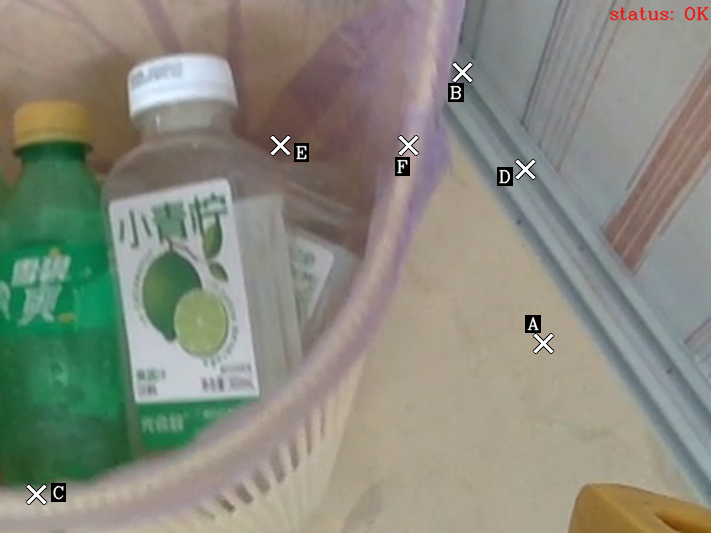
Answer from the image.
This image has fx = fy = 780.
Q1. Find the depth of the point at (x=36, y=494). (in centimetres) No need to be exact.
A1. 14 cm

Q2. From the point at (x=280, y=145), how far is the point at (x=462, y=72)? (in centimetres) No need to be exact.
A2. 26 cm

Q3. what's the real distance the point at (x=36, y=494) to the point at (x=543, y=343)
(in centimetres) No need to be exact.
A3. 38 cm

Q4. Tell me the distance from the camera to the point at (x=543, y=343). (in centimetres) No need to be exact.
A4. 48 cm

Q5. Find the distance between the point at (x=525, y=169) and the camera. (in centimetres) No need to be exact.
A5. 58 cm

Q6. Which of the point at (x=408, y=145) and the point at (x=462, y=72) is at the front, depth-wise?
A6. The point at (x=408, y=145)

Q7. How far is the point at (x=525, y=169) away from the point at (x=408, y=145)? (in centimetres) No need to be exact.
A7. 42 cm

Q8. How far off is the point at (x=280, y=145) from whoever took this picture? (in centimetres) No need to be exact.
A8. 42 cm

